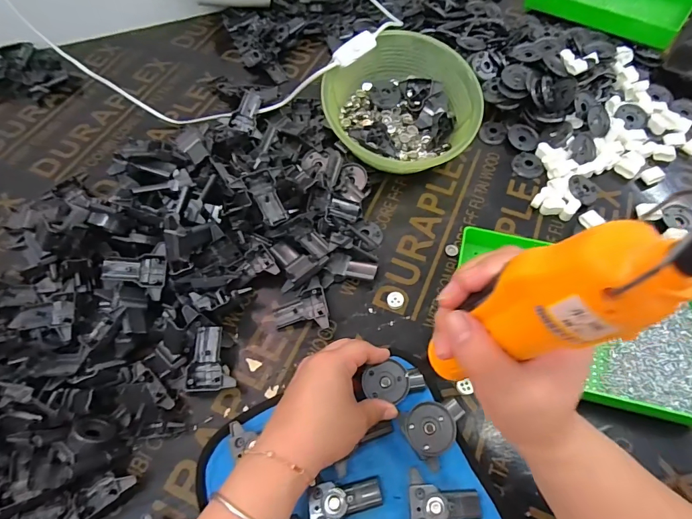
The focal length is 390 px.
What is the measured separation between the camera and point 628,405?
32.7cm

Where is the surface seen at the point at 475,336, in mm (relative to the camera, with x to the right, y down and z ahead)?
(61, 36, 179)

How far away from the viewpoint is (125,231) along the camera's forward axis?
0.406m

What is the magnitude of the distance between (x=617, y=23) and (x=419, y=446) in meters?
0.742

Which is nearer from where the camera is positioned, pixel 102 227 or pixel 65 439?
pixel 65 439

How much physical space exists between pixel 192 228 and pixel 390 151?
0.242 metres

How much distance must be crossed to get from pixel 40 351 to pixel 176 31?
0.546 meters

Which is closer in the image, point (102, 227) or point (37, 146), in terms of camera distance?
point (102, 227)

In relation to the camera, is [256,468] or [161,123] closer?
[256,468]

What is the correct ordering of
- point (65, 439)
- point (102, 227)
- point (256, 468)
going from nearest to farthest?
point (256, 468)
point (65, 439)
point (102, 227)

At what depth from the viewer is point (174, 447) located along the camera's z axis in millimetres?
371

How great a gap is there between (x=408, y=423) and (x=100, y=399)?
287mm

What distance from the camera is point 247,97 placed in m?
0.544

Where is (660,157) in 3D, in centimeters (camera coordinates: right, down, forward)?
(41.3, -13.4, 47.8)

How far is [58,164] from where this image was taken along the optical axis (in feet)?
1.819

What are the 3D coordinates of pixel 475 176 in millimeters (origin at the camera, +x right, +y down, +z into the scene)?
(169, -109, 495)

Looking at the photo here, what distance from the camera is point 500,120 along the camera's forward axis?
0.533 meters

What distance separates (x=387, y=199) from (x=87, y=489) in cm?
40.3

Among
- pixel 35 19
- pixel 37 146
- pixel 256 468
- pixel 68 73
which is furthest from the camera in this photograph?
pixel 35 19

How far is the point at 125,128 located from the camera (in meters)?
0.578

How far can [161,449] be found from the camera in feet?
1.220

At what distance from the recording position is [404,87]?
0.521 metres

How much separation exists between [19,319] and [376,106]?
460mm
